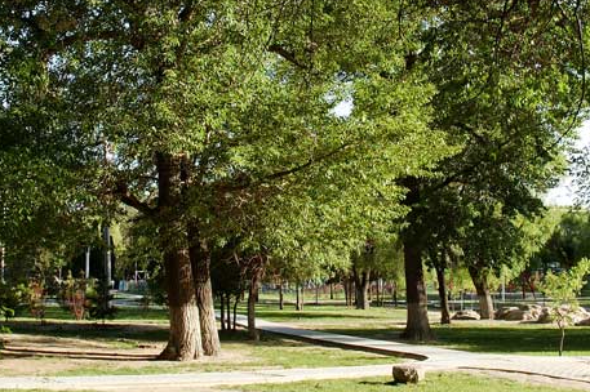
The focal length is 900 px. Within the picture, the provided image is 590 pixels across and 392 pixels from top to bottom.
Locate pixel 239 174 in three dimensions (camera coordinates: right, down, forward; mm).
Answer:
(-1153, -457, 18892)

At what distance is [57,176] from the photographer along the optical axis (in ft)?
43.3

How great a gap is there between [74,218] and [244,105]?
16.3ft

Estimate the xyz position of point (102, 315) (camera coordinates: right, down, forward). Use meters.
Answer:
(-6.77, 4.19, 32.39)

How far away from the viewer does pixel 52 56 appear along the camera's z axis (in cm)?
1509

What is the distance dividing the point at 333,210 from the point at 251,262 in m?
8.69

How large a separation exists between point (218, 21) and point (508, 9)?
883 cm

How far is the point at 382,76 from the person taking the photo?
2075cm

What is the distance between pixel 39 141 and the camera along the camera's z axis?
14.3m

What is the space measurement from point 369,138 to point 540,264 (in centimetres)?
6237

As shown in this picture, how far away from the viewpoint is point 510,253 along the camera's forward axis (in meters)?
34.1

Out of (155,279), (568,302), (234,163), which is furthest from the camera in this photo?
(155,279)

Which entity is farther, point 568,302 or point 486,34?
point 568,302

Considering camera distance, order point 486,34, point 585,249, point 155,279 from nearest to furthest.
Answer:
point 486,34
point 155,279
point 585,249

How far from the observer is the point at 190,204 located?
1851 centimetres

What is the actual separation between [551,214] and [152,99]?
33.4 metres

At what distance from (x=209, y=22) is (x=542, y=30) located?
8601mm

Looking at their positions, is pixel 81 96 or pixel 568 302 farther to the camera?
pixel 568 302

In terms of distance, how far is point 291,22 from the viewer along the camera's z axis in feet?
29.6

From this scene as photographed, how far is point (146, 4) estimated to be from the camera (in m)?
15.6

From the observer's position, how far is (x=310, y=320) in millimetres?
43073

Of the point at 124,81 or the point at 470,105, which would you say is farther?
the point at 124,81

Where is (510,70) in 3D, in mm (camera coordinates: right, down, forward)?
(2362, -1378, 9637)
